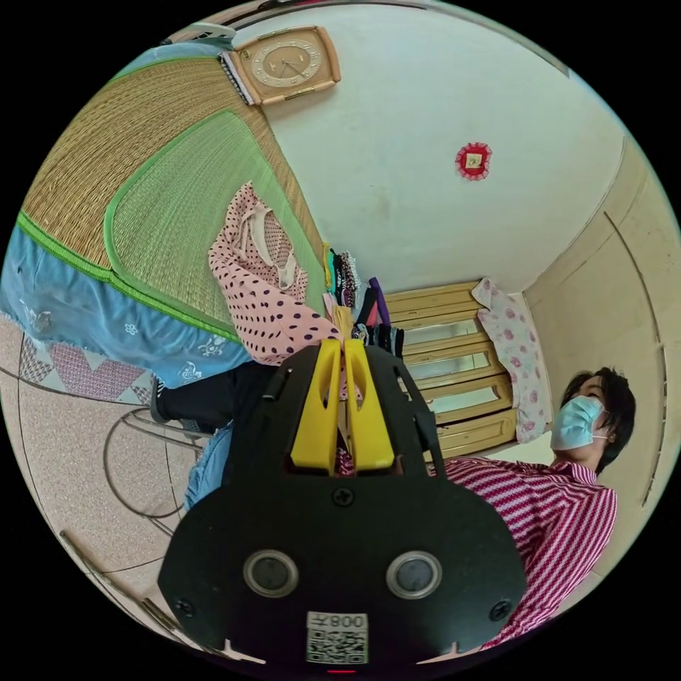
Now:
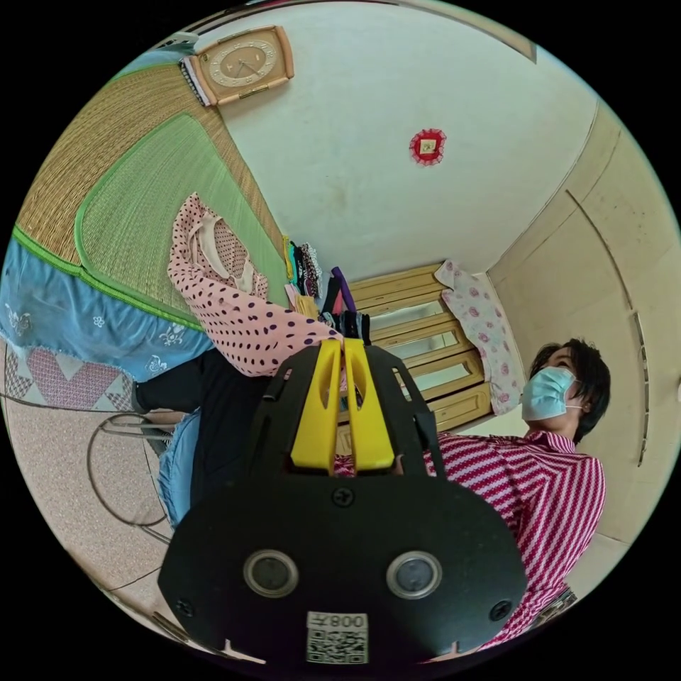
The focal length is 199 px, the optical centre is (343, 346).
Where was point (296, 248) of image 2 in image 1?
[335, 256]
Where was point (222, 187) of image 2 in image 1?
[267, 190]
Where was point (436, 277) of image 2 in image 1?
[473, 294]
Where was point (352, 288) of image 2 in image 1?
[388, 300]
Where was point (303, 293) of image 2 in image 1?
[341, 303]
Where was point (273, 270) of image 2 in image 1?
[312, 275]
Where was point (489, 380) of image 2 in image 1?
[517, 406]
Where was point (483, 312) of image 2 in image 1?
[518, 335]
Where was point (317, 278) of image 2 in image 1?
[355, 289]
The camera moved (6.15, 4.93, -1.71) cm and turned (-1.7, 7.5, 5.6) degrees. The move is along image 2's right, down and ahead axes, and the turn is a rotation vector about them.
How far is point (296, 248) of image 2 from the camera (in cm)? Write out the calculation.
In image 1: (335, 256)
Lens distortion: too large to triangulate
Estimated depth ≈ 162.1 cm
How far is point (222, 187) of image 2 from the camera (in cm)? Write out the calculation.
In image 1: (267, 190)
Lens distortion: too large to triangulate
Estimated depth ≈ 62.2 cm
